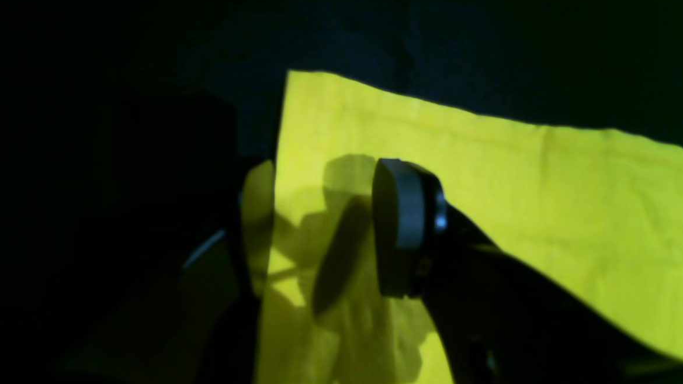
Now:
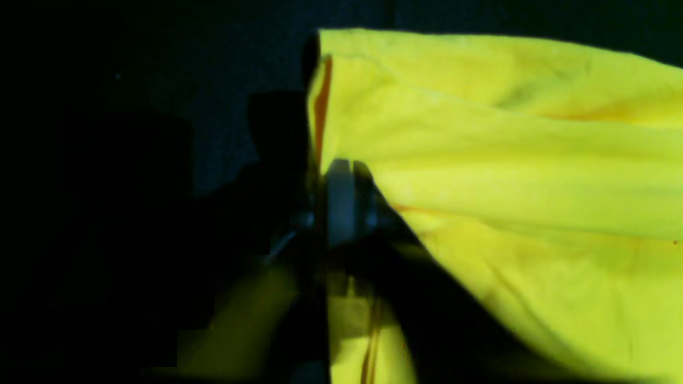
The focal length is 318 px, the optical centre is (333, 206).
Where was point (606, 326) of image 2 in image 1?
out of view
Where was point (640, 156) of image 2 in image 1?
out of view
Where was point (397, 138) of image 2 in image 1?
out of view
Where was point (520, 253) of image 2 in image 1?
out of view
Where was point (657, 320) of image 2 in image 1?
out of view
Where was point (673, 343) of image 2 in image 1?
out of view
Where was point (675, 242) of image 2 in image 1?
out of view
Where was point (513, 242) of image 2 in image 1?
out of view
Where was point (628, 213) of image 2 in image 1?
out of view
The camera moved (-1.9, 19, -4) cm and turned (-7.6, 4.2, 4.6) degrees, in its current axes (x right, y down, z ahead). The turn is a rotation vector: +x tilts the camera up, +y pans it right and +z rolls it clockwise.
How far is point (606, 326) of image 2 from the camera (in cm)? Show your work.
Same point in image 1: out of view, so can't triangulate
Estimated depth ≈ 15.3 cm
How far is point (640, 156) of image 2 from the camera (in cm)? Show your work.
Same point in image 1: out of view, so can't triangulate
Estimated depth ≈ 15.4 cm
